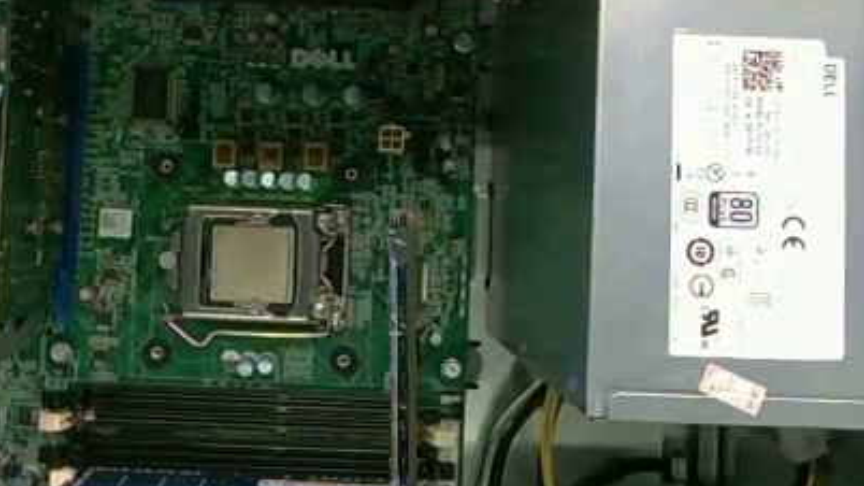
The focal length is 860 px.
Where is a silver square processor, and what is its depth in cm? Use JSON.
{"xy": [252, 252], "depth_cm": 33.8}
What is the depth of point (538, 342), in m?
0.26
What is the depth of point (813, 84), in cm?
20.6
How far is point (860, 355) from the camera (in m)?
0.20
